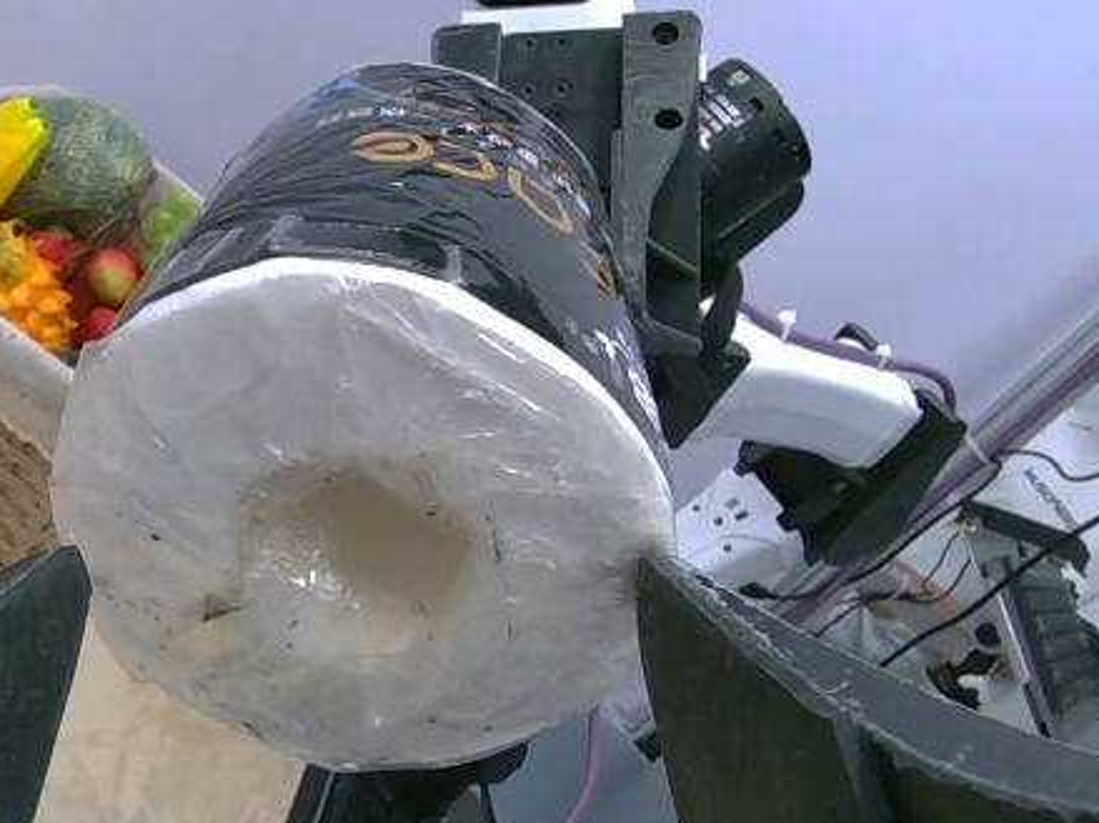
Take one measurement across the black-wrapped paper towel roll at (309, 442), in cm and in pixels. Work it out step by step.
True size ≈ 9.3 cm
Endpoints: (56, 510), (636, 355)
Apparent size = sqrt((636 - 56)^2 + (510 - 355)^2) = 600 px
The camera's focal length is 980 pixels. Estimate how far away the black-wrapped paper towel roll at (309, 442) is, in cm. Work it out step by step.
Distance = focal length * true size / apparent size = 980 * 9.3 / 600 = 15.2 cm
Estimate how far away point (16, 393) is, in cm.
50.8
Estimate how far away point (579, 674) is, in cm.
15.6
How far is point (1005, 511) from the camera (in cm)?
118.9
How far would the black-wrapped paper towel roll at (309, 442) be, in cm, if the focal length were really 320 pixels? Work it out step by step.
Distance = focal length * true size / apparent size = 320 * 9.3 / 600 = 5.0 cm
